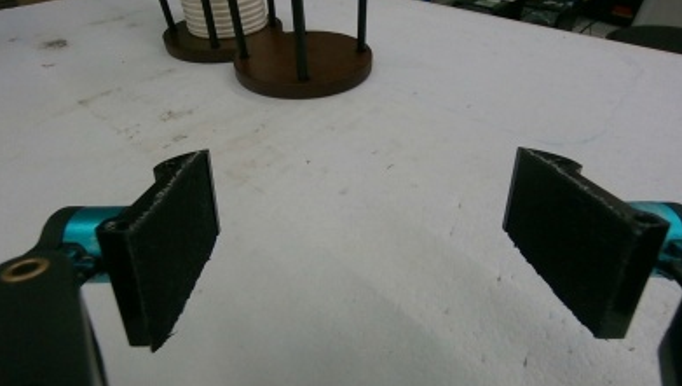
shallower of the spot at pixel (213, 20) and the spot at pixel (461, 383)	the spot at pixel (461, 383)
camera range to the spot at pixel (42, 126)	24 cm
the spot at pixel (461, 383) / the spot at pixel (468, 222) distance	7 cm
